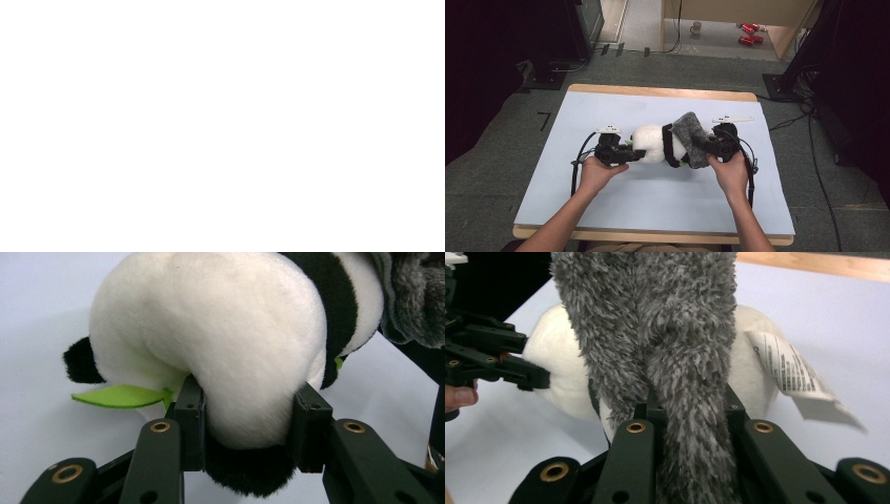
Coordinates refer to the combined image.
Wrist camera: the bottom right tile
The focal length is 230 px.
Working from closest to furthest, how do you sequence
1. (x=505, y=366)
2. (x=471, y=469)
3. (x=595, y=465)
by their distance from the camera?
(x=595, y=465)
(x=505, y=366)
(x=471, y=469)

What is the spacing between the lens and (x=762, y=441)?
0.07 meters

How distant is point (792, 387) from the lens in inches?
4.89

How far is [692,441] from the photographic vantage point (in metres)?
0.07

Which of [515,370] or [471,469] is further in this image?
[471,469]

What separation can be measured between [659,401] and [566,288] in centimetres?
5.6

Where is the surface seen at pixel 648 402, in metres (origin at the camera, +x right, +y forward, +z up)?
(-0.007, 0.083, -0.009)

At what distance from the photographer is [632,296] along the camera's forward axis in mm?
91

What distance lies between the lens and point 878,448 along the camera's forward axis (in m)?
0.19

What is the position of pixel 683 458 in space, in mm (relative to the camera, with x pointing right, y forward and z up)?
(5, 71, -25)

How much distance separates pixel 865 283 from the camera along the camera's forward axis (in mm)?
281

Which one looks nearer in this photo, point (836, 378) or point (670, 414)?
point (670, 414)

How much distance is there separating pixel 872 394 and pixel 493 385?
1.684ft

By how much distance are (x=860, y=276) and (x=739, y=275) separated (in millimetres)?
158

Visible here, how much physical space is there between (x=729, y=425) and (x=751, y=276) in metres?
0.33

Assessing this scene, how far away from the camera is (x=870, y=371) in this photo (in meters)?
0.23

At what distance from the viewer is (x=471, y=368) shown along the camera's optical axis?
0.600 ft

